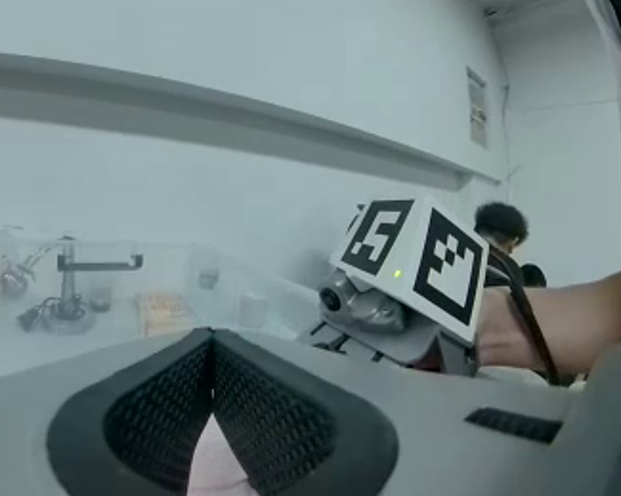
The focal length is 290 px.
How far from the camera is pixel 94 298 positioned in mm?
471

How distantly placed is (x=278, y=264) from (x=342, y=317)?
102.6 centimetres

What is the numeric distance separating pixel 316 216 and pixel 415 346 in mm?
1154

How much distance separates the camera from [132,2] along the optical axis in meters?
0.525

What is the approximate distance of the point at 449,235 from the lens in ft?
0.564

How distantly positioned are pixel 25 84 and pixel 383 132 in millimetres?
1396

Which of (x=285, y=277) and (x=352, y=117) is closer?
(x=352, y=117)

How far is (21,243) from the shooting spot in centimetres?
33.4

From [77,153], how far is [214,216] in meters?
0.522

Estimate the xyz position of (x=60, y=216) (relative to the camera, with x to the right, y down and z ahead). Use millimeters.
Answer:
(-741, -69, 654)

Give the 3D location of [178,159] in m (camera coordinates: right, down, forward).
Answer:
(-0.429, -0.294, 0.861)

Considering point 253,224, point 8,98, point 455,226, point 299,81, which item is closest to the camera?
point 455,226

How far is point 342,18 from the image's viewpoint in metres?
1.038

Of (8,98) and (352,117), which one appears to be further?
(352,117)

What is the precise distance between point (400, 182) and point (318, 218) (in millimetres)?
632

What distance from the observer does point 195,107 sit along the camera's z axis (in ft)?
2.808

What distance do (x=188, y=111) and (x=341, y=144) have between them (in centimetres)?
72.7

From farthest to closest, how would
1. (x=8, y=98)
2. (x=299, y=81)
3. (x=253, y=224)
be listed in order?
(x=253, y=224), (x=299, y=81), (x=8, y=98)

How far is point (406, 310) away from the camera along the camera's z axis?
178mm

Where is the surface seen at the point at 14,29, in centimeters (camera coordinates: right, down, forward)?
(-71.0, -54.8, 33.7)

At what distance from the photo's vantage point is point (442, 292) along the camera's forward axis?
0.161 meters

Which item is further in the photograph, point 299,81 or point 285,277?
point 285,277

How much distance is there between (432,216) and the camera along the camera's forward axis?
170 millimetres
